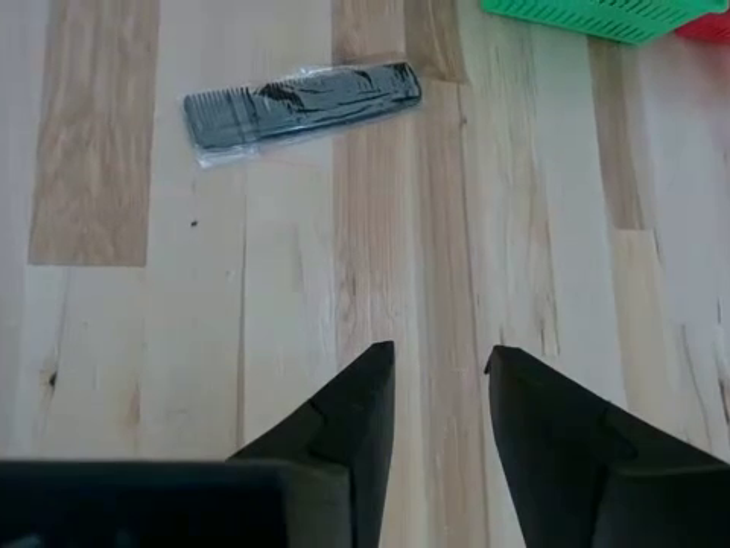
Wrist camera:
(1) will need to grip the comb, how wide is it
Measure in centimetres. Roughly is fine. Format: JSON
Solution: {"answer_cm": 3}
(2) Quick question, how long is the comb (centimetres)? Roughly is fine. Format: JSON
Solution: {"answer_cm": 13}
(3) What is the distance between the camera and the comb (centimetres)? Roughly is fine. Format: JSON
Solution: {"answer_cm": 26}
